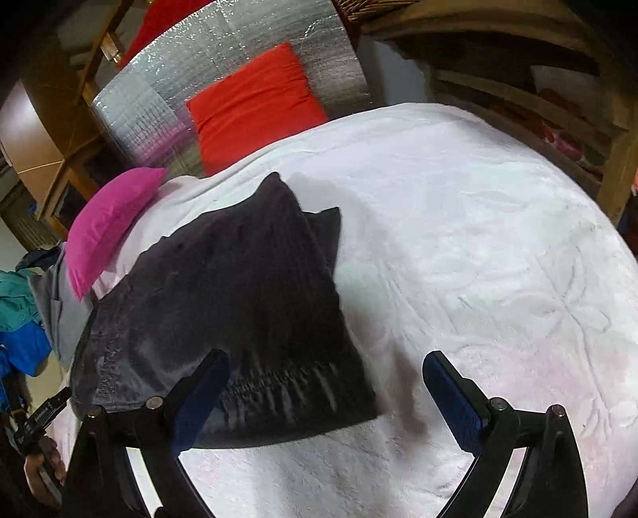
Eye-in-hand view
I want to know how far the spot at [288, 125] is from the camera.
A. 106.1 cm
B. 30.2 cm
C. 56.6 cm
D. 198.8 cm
C.
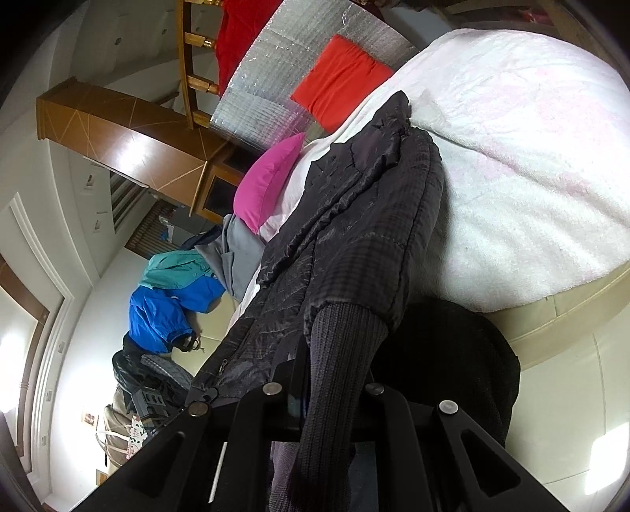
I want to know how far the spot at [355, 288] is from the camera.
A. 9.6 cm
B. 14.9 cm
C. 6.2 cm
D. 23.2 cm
A.
